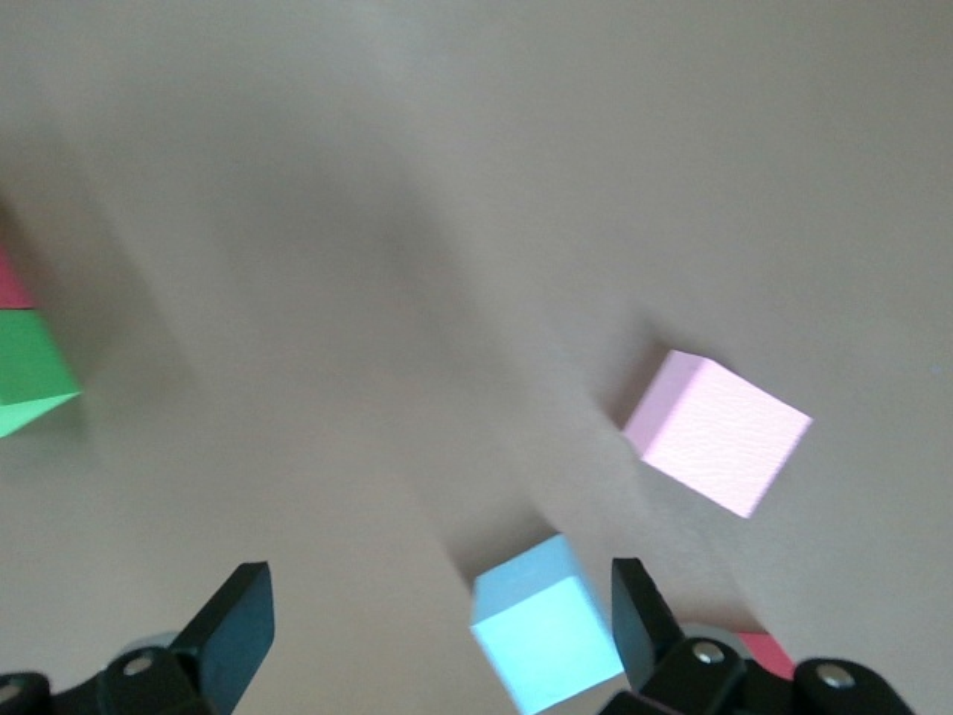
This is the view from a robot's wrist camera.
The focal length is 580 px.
Drawing a vertical divider line midway between the pink block at column 703, row 425 and the green block at column 37, row 383, which side of it is the pink block at column 703, row 425 on, left or right? Format: JSON
=> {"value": "right"}
After turning this image a quarter turn clockwise, is the light blue matte foam cube at column 541, row 629 above or below the green block at column 37, row 383? Format: JSON
=> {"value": "below"}
Which side of the light blue matte foam cube at column 541, row 629, right or left in the camera view, faces away from the pink block at column 703, row 425? Format: JSON
=> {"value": "left"}
